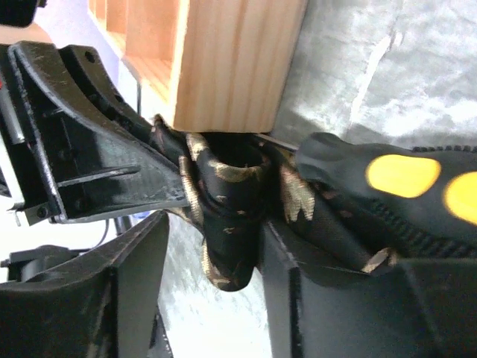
the black-and-yellow screwdriver side relative to gripper (left/right): Right
